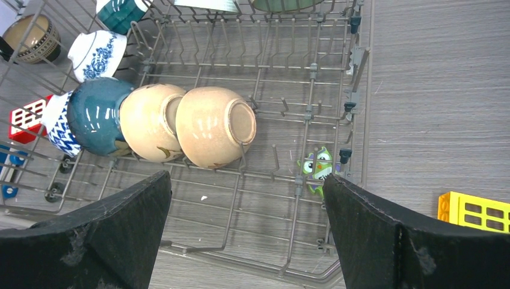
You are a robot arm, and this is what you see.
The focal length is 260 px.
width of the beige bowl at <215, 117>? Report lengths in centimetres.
10.3 cm
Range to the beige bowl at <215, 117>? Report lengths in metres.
0.312 m
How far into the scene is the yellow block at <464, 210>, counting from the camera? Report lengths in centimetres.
31.1 cm
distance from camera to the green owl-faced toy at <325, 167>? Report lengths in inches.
14.9 in
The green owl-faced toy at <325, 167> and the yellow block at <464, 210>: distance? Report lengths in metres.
0.172 m
